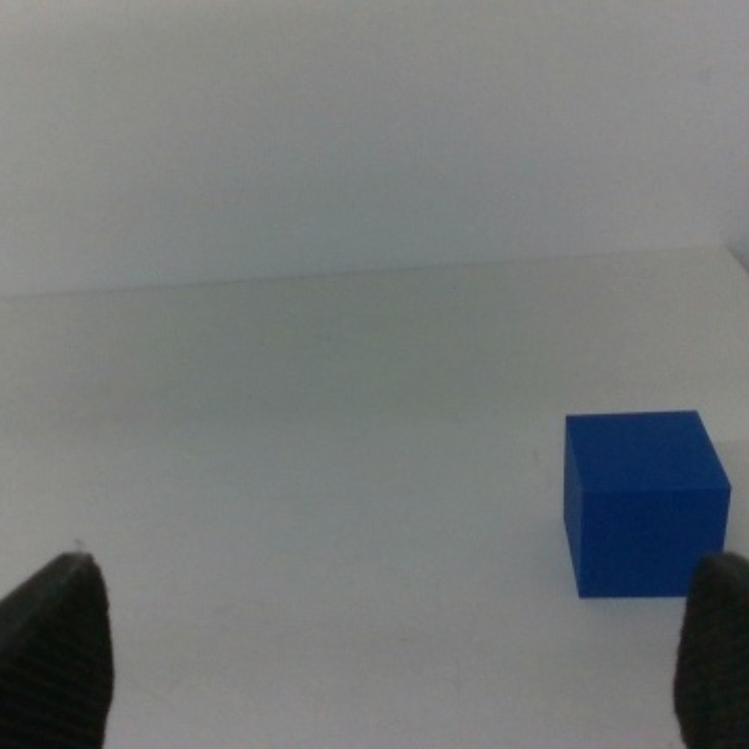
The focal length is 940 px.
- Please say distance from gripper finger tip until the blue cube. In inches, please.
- approx. 9.1 in
